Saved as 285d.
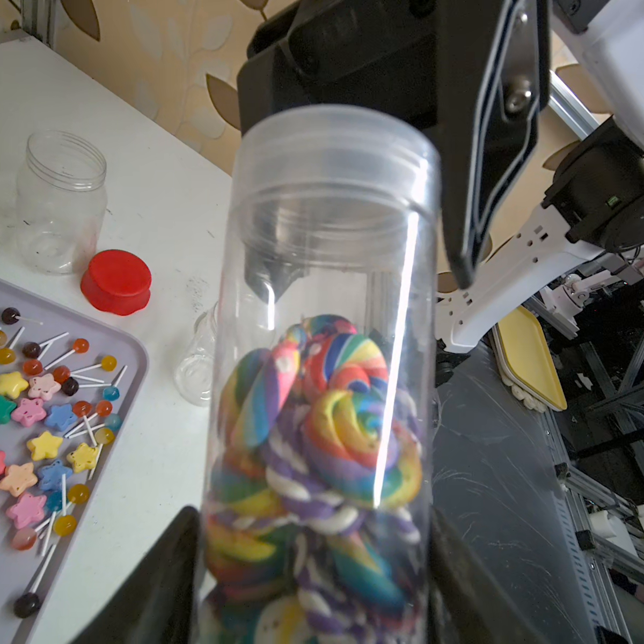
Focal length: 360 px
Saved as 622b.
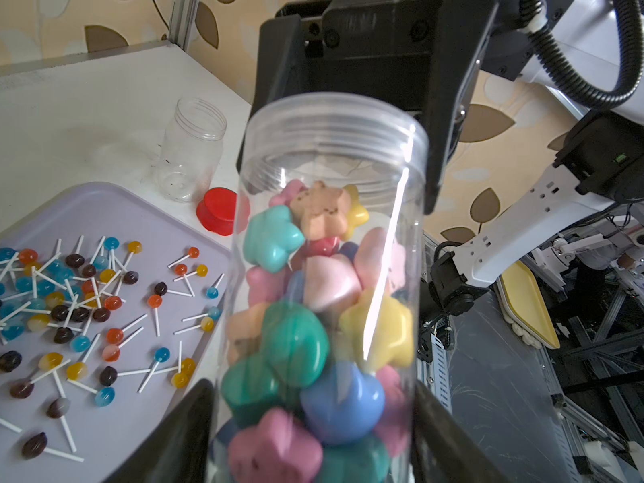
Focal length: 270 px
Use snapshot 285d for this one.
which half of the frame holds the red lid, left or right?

Left

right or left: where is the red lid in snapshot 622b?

Left

